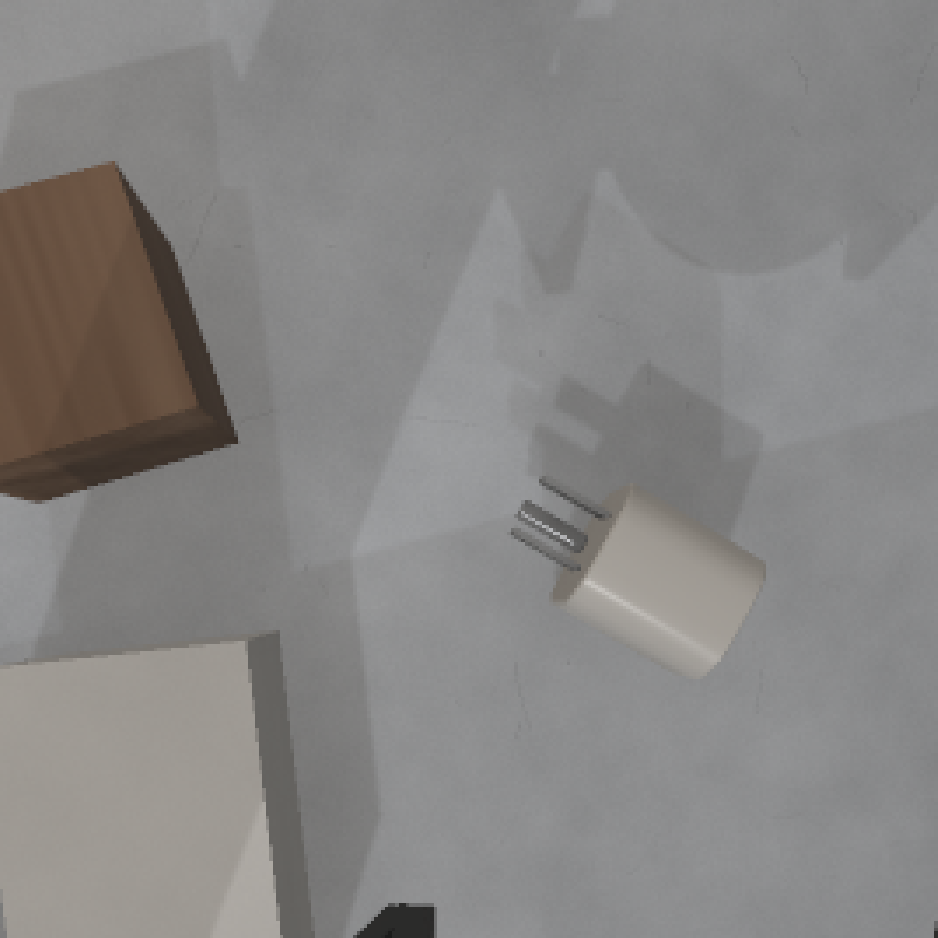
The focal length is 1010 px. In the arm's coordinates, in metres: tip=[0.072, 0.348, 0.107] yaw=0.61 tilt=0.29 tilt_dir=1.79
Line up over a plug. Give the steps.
Plug: at (649, 575)
Where the gripper would land: (546, 766)
Offset right in the picture ~ 0.013 m
Offset up in the picture ~ 0.045 m
Picture right, in the arm's axes = (cos(yaw), sin(yaw)) = (cos(0.61), sin(0.61)) = (0.820, 0.573)
Picture up, in the arm's axes = (-sin(yaw), cos(yaw)) = (-0.573, 0.820)
Move = offset right * picture right + offset up * picture up = 0.013 * (0.820, 0.573) + 0.045 * (-0.573, 0.820) = (-0.015, 0.044) m
Goal = tip + move = (0.072, 0.348) + (-0.015, 0.044) = (0.057, 0.392) m
Distance to move = sqrt((-0.015)**2 + 0.044**2) = 0.046 m
Lined up before the move (within 0.02 m)? 0.046 >= 0.02, so no
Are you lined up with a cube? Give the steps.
Cube: at (47, 337)
Where the gripper would land: (546, 766)
Offset right in the picture ~ -0.100 m
Offset up in the picture ~ 0.084 m
Picture right, in the arm's axes = (cos(yaw), sin(yaw)) = (cos(0.61), sin(0.61)) = (0.820, 0.573)
Picture up, in the arm's axes = (-sin(yaw), cos(yaw)) = (-0.573, 0.820)
Move = offset right * picture right + offset up * picture up = -0.100 * (0.820, 0.573) + 0.084 * (-0.573, 0.820) = (-0.130, 0.012) m
Goal = tip + move = (0.072, 0.348) + (-0.130, 0.012) = (-0.058, 0.360) m
Distance to move = sqrt((-0.130)**2 + 0.012**2) = 0.131 m
Lined up (within 0.02 m)? 0.131 >= 0.02, so no
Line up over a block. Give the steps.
Block: at (141, 869)
Where the gripper would land: (546, 766)
Offset right in the picture ~ -0.081 m
Offset up in the picture ~ -0.011 m
Picture right, in the arm's axes = (cos(yaw), sin(yaw)) = (cos(0.61), sin(0.61)) = (0.820, 0.573)
Picture up, in the arm's axes = (-sin(yaw), cos(yaw)) = (-0.573, 0.820)
Move = offset right * picture right + offset up * picture up = -0.081 * (0.820, 0.573) + (-0.011) * (-0.573, 0.820) = (-0.060, -0.055) m
Goal = tip + move = (0.072, 0.348) + (-0.060, -0.055) = (0.012, 0.293) m
Distance to move = sqrt((-0.060)**2 + (-0.055)**2) = 0.081 m
Lined up before the move (within 0.02 m)? 0.081 >= 0.02, so no
